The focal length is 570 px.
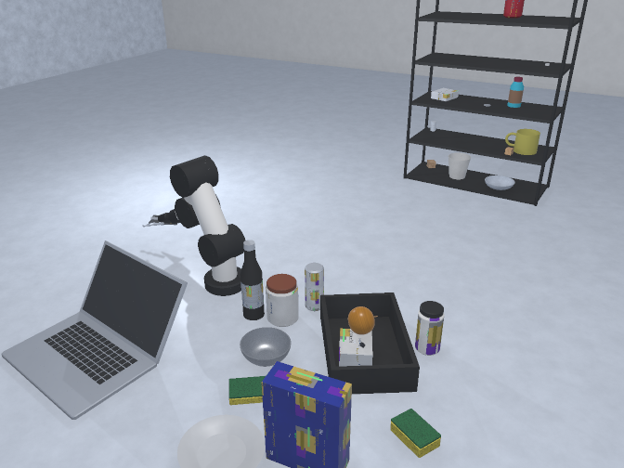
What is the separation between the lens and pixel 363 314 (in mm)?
1411

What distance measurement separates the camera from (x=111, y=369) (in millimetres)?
1385

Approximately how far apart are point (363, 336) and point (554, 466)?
0.49 meters

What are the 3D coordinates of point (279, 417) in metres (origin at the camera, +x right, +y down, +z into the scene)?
(-0.064, 0.353, 1.097)

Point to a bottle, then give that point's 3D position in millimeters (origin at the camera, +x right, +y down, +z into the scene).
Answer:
(252, 284), at (-161, 136, 1527)

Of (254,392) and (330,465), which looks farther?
(254,392)

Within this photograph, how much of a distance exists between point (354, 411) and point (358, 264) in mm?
639

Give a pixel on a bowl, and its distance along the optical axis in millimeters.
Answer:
(265, 345), 1475 millimeters

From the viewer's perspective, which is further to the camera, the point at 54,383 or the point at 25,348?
the point at 25,348

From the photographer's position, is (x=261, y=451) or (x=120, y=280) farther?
(x=120, y=280)

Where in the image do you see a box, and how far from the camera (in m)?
[354,349], 1.396 m

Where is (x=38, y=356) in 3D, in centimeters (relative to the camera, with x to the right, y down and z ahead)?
(-70.1, 31.4, 142.8)

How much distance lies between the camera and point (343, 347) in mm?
1402

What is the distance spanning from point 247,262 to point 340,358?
0.35 m

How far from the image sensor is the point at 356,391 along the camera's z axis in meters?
1.33

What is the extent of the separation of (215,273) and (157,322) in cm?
29.7

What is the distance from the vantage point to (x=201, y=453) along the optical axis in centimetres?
117.4

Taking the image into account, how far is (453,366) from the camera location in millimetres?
1422

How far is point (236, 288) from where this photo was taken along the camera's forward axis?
168.7 centimetres

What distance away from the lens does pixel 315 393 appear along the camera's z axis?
1.05 meters

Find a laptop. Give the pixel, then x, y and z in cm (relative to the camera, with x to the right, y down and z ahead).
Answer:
(103, 334), at (-56.0, 27.1, 150.6)
